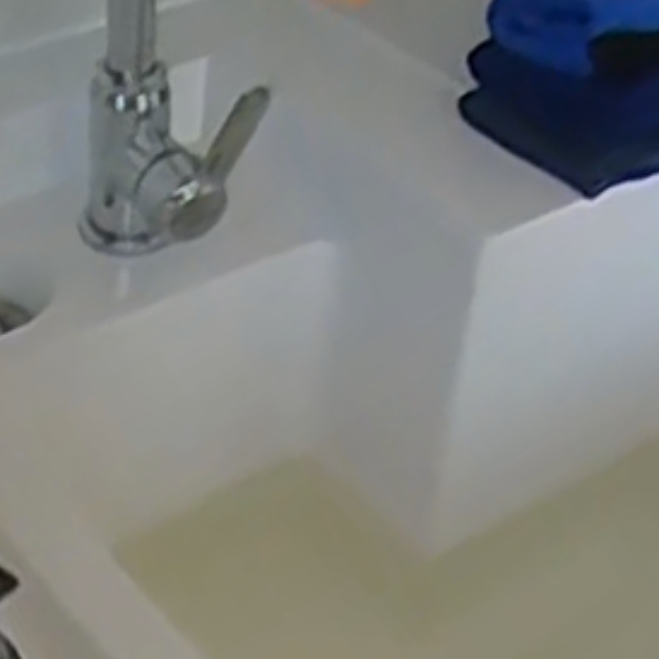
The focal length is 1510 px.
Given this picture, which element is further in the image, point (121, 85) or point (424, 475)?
point (424, 475)

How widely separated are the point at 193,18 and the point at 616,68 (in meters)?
0.237

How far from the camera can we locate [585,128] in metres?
0.765

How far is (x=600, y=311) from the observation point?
958 mm

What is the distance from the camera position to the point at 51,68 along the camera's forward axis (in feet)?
2.625

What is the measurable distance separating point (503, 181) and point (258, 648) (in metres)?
0.285

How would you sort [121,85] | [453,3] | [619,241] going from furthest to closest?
[619,241]
[453,3]
[121,85]

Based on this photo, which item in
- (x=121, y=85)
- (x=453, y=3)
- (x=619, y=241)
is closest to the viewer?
(x=121, y=85)

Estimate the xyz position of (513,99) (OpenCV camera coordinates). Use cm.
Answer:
(9.5, -11.9, 78.6)

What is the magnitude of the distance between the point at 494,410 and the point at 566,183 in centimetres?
29.5

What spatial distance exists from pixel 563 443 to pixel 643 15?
346 millimetres

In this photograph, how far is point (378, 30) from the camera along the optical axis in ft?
2.700

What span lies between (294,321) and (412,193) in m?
0.094

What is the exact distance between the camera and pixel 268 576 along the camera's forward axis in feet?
2.732

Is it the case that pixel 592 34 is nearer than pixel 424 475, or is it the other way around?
pixel 592 34

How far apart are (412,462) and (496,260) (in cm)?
21.2

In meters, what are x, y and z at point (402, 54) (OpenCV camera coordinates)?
(0.040, -0.149, 0.819)

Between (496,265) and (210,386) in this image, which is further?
(496,265)

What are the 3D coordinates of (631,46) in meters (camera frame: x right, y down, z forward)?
(0.148, -0.139, 0.754)

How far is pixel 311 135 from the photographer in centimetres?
80.6

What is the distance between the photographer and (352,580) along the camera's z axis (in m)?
0.825

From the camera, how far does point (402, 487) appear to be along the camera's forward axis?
2.666 ft

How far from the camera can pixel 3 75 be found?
0.799 meters
